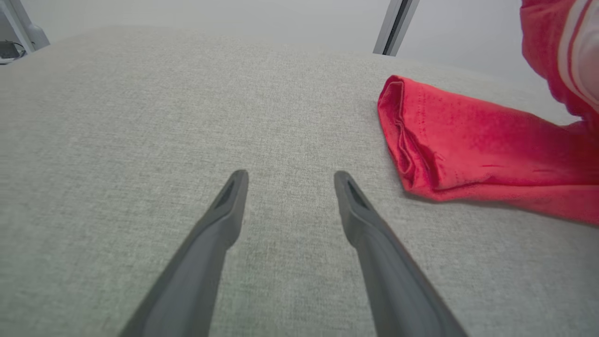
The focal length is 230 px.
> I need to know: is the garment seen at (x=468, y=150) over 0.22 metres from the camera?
No
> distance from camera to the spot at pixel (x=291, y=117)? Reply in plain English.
Maybe 0.20 metres.
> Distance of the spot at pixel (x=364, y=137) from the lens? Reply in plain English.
It's roughly 0.19 metres from the lens.
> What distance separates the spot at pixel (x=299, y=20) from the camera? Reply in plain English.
0.60 metres.
